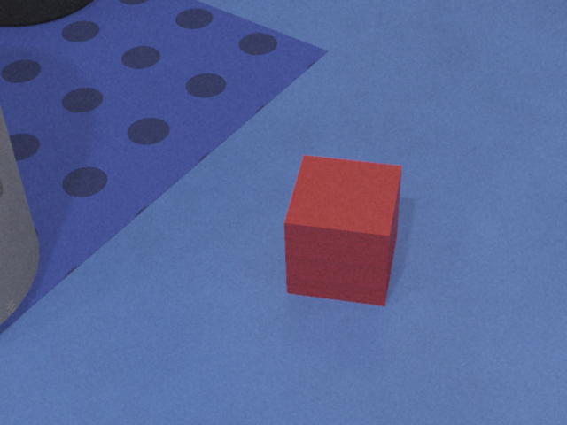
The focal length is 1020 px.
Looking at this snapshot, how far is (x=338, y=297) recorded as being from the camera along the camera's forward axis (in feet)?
1.04

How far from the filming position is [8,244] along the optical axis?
29.9 cm

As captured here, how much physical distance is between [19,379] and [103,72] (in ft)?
0.50

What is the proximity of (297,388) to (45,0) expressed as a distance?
0.22m

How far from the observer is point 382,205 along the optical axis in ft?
1.00

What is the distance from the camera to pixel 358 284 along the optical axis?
0.31 metres

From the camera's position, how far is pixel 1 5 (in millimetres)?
424

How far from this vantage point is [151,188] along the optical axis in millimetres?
359

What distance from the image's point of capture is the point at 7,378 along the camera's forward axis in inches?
11.84

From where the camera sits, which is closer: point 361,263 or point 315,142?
point 361,263

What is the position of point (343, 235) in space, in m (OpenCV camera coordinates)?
(0.018, 0.007, 0.299)

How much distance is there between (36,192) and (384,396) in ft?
0.48

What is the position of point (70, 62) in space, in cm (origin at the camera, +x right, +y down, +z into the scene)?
(-8.7, -6.1, 41.6)

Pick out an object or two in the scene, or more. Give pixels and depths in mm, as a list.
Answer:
- block (342, 229): 297 mm

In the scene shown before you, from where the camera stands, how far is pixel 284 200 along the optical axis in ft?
1.16

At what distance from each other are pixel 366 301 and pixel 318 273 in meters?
0.02

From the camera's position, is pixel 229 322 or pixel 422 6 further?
pixel 422 6
